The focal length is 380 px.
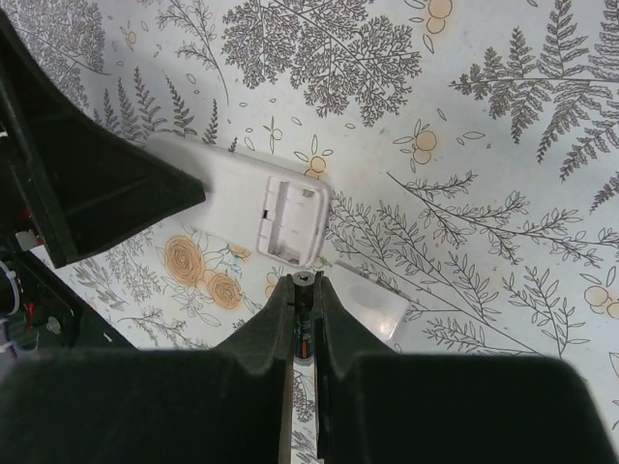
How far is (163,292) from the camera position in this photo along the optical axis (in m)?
0.305

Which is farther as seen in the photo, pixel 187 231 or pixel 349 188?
pixel 187 231

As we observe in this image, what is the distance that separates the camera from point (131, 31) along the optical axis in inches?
10.12

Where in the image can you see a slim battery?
(307, 319)

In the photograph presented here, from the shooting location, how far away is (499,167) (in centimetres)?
17.6

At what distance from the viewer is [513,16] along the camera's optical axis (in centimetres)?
16.0

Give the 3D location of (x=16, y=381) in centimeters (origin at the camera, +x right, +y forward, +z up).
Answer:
(-2.5, 3.3, -1.3)

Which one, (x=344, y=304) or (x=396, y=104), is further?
(x=344, y=304)

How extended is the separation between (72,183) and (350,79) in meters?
0.145

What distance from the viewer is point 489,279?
19.0 centimetres

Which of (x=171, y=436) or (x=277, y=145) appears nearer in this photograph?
(x=171, y=436)

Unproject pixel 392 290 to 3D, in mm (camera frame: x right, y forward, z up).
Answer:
(47, 215, -31)

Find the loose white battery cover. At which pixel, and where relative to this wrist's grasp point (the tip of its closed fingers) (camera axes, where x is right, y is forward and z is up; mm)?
(372, 302), offset (38, 71, -19)

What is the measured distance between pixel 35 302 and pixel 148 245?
0.193m

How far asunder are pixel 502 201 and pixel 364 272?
0.268 ft

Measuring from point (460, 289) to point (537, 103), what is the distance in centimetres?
9.4

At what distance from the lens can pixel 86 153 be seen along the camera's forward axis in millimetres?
174

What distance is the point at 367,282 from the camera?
0.218m

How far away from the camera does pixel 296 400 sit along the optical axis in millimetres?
268
